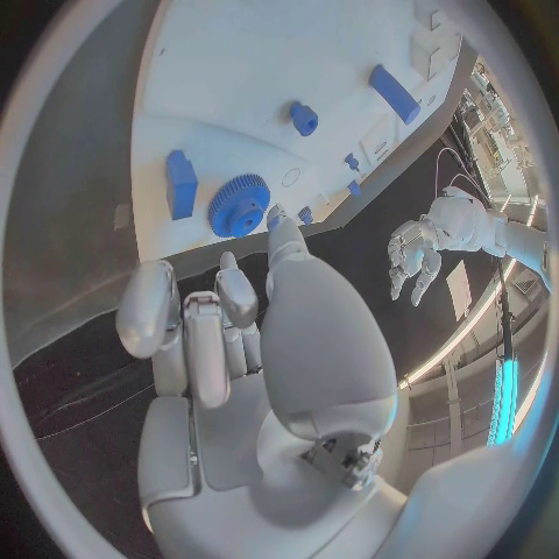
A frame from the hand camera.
- Distance to point <356, 115> exceeds distance to point <240, 118> by how much? Answer in centimeters. Roughly is fine.
- 4cm
- Distance to point <263, 176> exceeds distance to point <236, 110> by how much?
(a) 4cm
(b) 6cm
(c) 3cm
(d) 2cm
- (b)
- Distance to point <362, 284> exceeds distance to point <312, 227> by how much?
(a) 49cm
(b) 177cm
(c) 93cm
- (a)
- the depth at point <220, 223>?
(a) 12cm
(b) 19cm
- (a)
- distance point <312, 227> and point <220, 223>
(a) 31cm
(b) 62cm
- (a)
- How far do you reckon point <362, 284> is from point <356, 115>?
(a) 223cm
(b) 91cm
(c) 142cm
- (b)
